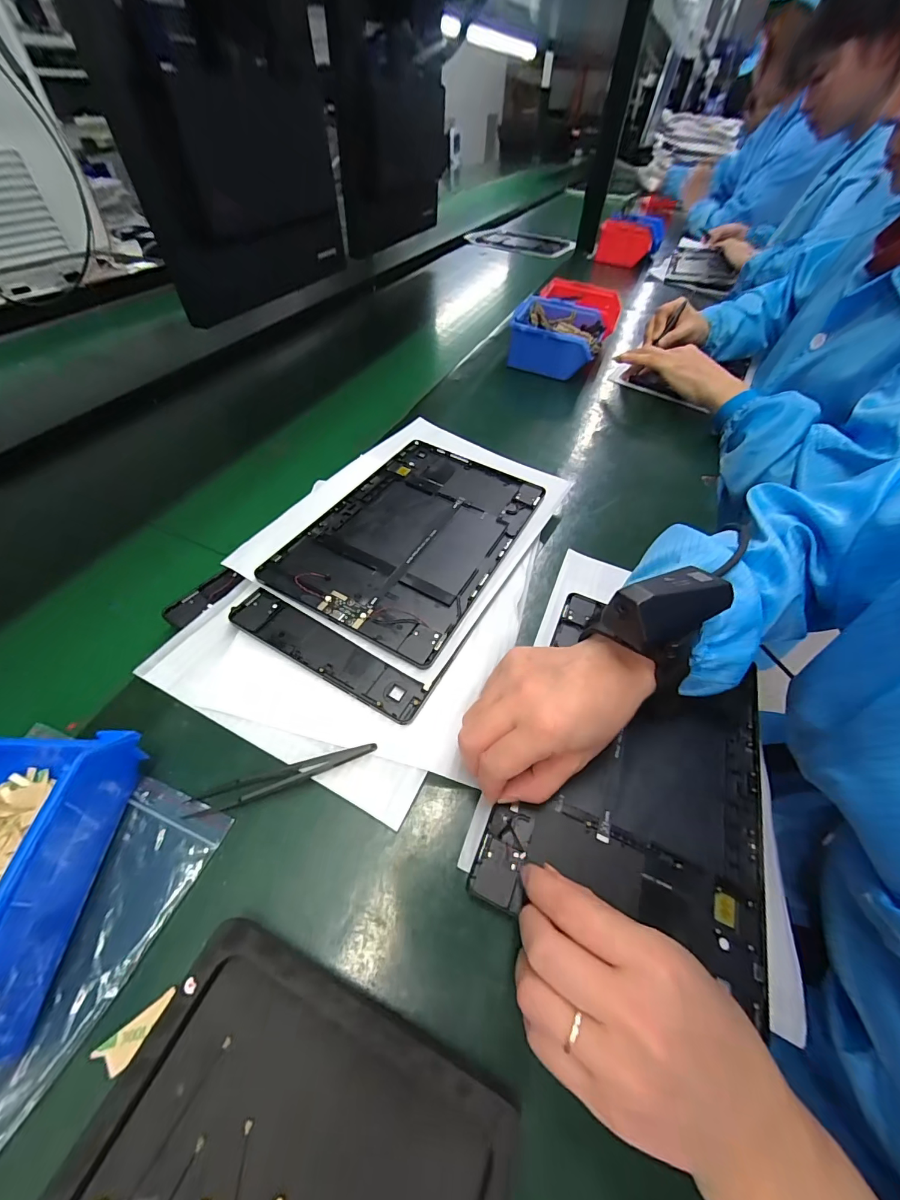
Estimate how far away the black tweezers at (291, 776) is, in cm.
25.4
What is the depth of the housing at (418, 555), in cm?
37.8
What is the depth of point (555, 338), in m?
0.616
